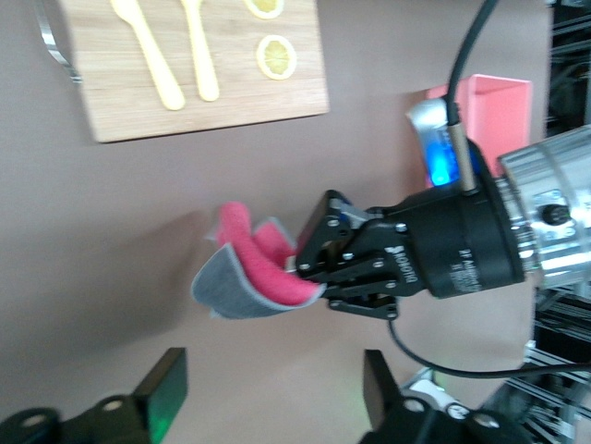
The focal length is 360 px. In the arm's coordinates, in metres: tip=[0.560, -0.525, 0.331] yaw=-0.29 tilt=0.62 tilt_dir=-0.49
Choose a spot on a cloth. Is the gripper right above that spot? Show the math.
Cloth: at (254, 274)
Going straight down, the gripper lands at: (135, 237)
Gap right in the image ≈ 0.062 m
Gap up in the image ≈ -0.010 m
Image right, in the arm's axes = (cos(yaw), sin(yaw)) = (cos(-0.29), sin(-0.29)) = (0.958, -0.286)
Image up, in the arm's axes = (-sin(yaw), cos(yaw)) = (0.286, 0.958)
Move = gap right × image right + gap up × image up = 0.062 × (0.958, -0.286) + (-0.010) × (0.286, 0.958) = (0.057, -0.027) m
Target = tip + move = (0.560, -0.525) + (0.057, -0.027) = (0.617, -0.552) m
Distance to move = √(0.057² + (-0.027)²) = 0.063 m
Lined up (within 0.02 m)? 0.063 ≥ 0.02, so no
